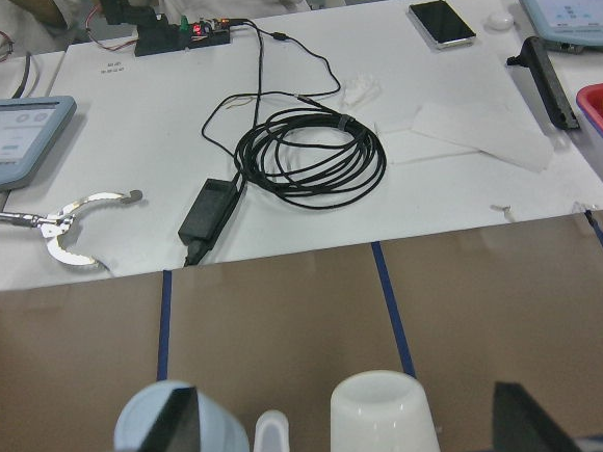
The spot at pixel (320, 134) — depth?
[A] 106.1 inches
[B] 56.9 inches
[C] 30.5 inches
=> C
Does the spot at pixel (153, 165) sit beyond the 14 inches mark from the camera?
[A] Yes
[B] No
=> A
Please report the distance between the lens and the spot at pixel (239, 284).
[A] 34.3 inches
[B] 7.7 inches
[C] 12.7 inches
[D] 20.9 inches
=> D
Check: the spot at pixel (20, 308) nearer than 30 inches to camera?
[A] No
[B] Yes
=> B
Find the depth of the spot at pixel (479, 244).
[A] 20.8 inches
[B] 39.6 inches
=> A
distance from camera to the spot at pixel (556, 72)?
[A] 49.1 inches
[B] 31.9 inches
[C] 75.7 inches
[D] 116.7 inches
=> B
